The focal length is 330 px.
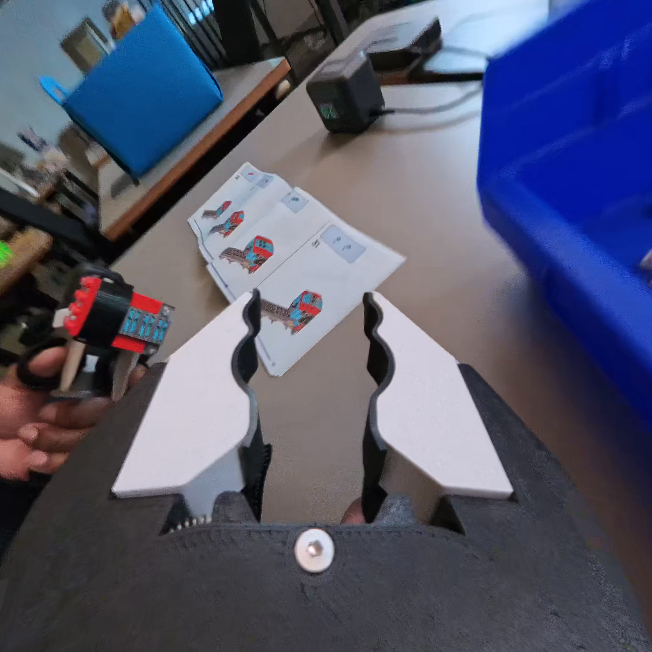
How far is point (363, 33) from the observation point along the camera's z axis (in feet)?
1.828

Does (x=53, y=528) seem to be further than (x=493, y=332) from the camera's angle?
No

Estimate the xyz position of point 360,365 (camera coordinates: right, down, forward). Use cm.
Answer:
(2.2, 2.5, 21.5)

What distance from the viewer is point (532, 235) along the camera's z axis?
14.2 cm

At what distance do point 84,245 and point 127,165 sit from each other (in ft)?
1.481

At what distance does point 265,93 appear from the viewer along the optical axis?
40.42 inches

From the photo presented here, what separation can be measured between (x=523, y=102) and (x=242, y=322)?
15.2 cm

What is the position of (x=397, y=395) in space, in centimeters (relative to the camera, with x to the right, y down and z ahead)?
(1.8, 1.8, 8.4)

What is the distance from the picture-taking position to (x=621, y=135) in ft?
0.515

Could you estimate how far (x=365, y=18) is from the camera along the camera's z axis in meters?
2.221

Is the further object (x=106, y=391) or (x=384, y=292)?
(x=106, y=391)

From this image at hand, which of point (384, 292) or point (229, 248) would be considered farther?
point (229, 248)

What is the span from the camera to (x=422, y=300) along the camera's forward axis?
21.7 cm

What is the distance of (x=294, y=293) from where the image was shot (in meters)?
0.284

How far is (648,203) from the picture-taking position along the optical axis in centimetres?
17.5

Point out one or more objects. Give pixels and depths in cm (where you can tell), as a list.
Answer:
- blue parts bin (587, 228)
- model (114, 322): 17.3 cm
- open instruction booklet (297, 254): 30.4 cm
- beige table (412, 194): 27.7 cm
- cable (433, 109)

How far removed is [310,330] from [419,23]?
418 millimetres
